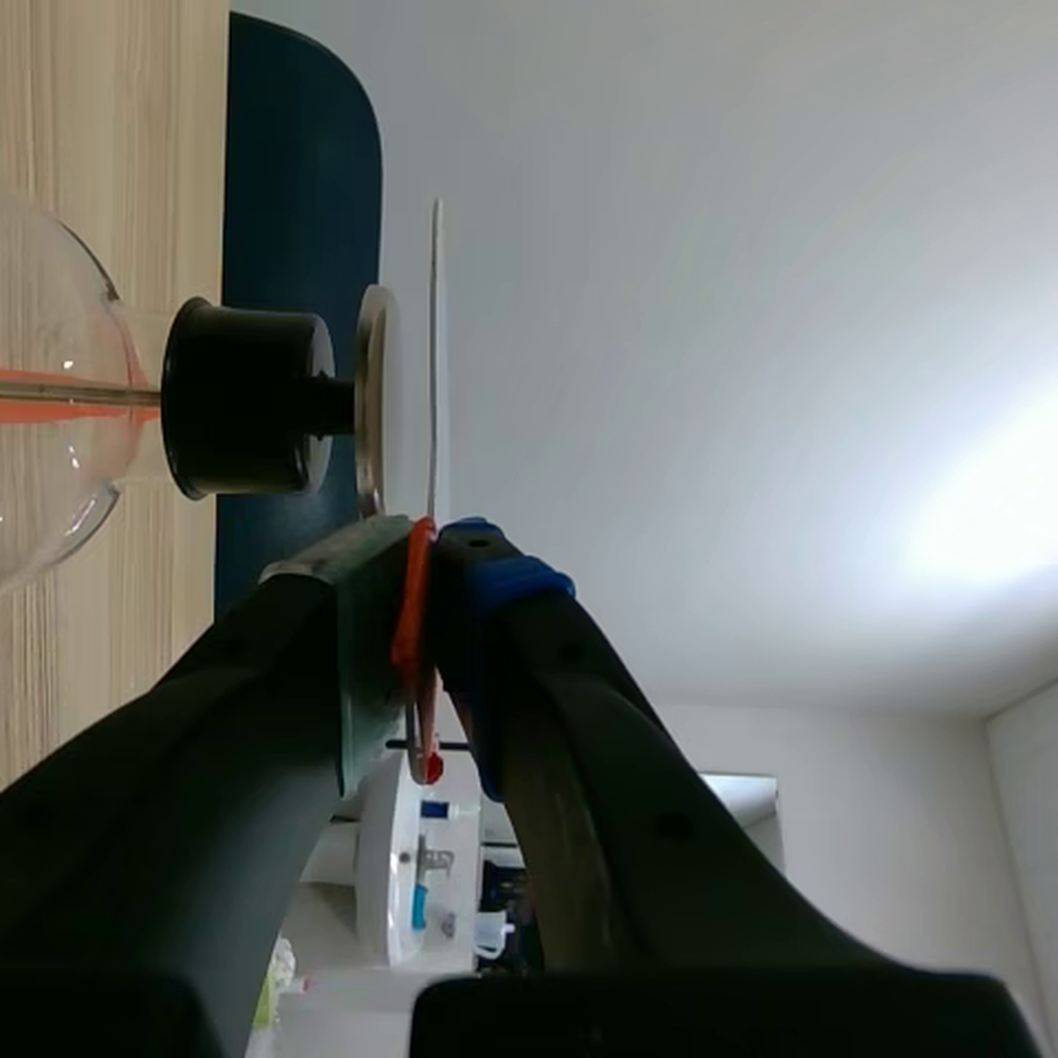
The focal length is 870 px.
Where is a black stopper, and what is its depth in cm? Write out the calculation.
Position in the image: (250, 400)
Edges: (162, 398), (353, 398)
Span in pixels = 353 - 162 = 191 px
Actual span ≈ 3.4 cm
Depth = focal length · actual span / span in pixels = 870 · 3.4 / 191 = 15.5 cm
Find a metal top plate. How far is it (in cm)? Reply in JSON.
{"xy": [378, 400], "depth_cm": 15.1}
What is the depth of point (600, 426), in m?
1.440
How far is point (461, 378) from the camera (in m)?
1.346
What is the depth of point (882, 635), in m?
2.083
